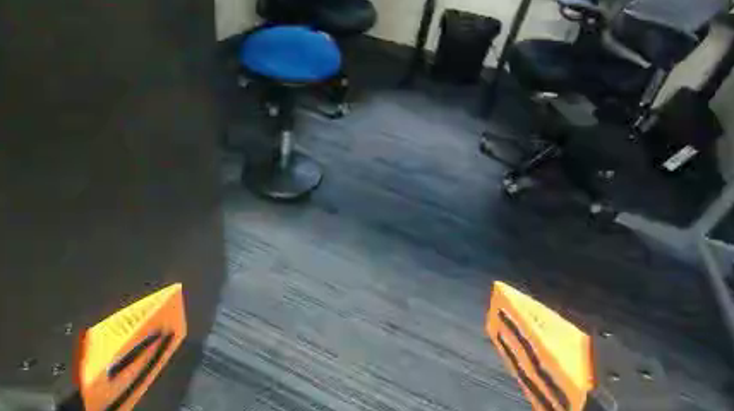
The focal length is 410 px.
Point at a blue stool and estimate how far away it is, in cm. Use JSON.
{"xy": [290, 57], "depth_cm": 129.3}
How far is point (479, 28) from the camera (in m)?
2.545
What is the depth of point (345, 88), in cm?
244.2
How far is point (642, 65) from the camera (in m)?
1.657
